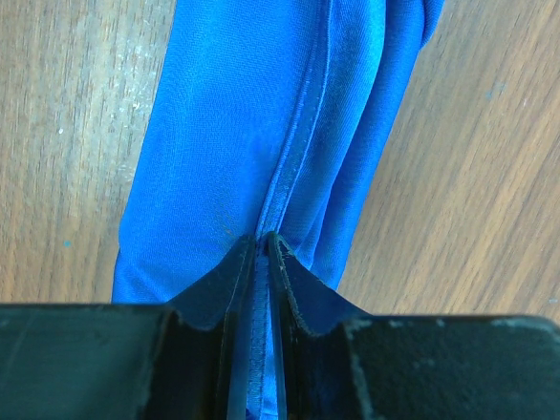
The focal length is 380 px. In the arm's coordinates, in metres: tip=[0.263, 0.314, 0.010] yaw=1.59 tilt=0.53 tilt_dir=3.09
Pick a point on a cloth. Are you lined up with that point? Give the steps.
Cloth: at (290, 56)
Spot straight below the gripper: (258, 242)
Offset right in the image ≈ 0.011 m
Offset up in the image ≈ 0.069 m
Image right, in the arm's axes = (cos(yaw), sin(yaw)) = (cos(1.59), sin(1.59)) = (-0.019, 1.000)
Image up, in the arm's axes = (-sin(yaw), cos(yaw)) = (-1.000, -0.019)
Move = offset right × image right + offset up × image up = 0.011 × (-0.019, 1.000) + 0.069 × (-1.000, -0.019) = (-0.069, 0.010) m
New position = tip + move = (0.263, 0.314) + (-0.069, 0.010) = (0.194, 0.324) m
Distance to move = √((-0.069)² + 0.010²) = 0.070 m
Lined up (within 0.02 m)? 0.070 ≥ 0.02, so no
